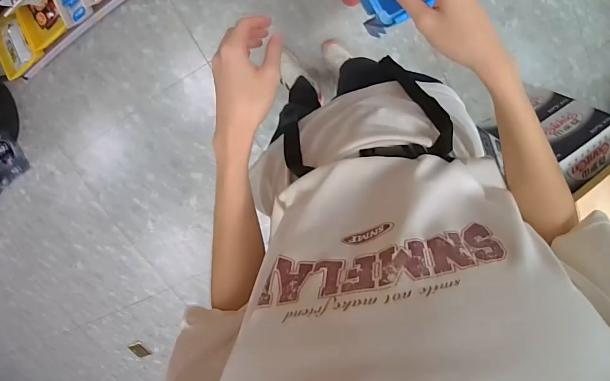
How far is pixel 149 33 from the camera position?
50.73 inches

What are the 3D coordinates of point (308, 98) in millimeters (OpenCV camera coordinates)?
(11, -305, 1262)

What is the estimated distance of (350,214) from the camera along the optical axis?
12.83 inches

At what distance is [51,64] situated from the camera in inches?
50.72

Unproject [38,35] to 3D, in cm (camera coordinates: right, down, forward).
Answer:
(-96.5, -51.4, 105.5)

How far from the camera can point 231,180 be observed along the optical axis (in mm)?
422

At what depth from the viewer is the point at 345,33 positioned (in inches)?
52.27

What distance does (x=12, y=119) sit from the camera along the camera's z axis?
1369 mm

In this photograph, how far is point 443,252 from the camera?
0.252 m

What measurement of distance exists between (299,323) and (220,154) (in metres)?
0.234

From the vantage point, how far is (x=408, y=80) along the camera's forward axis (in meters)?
0.581

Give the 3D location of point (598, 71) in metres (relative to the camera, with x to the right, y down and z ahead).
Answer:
(1.452, -0.531, 1.424)

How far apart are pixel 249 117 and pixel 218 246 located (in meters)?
0.159

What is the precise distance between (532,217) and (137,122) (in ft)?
4.805

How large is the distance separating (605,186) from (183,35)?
1.527 meters

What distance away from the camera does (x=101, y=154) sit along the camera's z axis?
1480 millimetres
